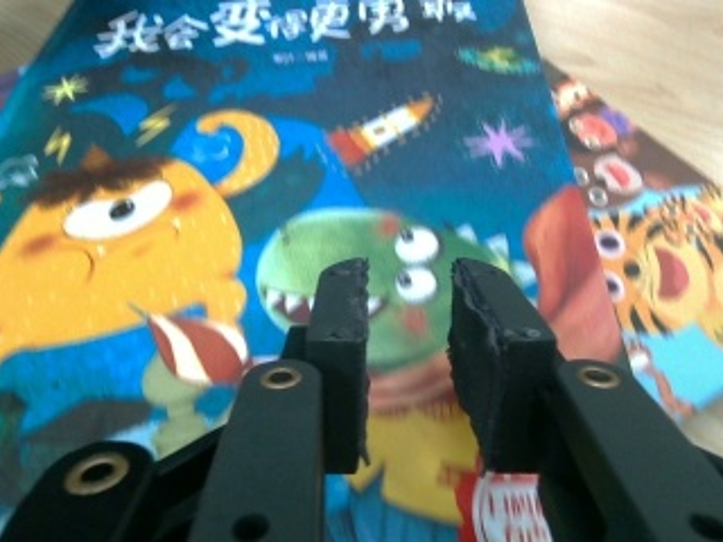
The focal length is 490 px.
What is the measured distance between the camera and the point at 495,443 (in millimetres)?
77

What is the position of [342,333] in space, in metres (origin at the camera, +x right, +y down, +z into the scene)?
(-0.003, 0.009, 0.075)

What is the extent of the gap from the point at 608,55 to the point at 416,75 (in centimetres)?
10.8

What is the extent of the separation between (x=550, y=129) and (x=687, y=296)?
0.07 m

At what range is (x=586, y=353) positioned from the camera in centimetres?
11.8

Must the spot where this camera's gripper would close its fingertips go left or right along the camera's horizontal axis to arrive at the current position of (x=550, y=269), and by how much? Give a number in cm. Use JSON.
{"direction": "right", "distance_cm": 4.1}

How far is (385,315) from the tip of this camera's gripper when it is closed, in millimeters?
18

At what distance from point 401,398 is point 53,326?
100 millimetres

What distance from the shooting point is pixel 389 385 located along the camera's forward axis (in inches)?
4.67

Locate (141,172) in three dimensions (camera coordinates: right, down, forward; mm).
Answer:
(-76, -34, 170)

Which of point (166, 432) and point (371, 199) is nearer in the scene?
point (166, 432)

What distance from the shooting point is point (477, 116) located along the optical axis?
169mm

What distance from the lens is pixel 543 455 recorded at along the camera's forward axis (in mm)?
74

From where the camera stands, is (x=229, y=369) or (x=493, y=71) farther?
(x=493, y=71)

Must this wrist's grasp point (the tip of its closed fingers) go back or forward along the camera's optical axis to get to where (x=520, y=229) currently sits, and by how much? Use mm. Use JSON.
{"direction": "forward", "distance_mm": 28}

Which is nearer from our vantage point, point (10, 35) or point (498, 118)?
point (498, 118)

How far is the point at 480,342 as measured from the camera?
0.08 m

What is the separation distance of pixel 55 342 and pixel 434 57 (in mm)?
162

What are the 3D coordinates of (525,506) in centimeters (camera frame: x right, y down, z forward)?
(3.4, 4.9, 10.1)

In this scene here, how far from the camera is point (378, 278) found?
5.36 inches

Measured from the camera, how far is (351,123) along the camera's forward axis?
0.569 ft

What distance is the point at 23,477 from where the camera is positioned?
0.378 feet

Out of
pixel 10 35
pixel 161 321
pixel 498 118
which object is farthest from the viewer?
pixel 10 35

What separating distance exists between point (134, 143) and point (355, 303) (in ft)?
0.45

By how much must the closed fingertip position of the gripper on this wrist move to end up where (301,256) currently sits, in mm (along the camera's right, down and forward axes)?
(-28, -13, 31)

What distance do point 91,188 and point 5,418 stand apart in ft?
0.26

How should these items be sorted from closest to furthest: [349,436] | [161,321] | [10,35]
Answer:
1. [349,436]
2. [161,321]
3. [10,35]
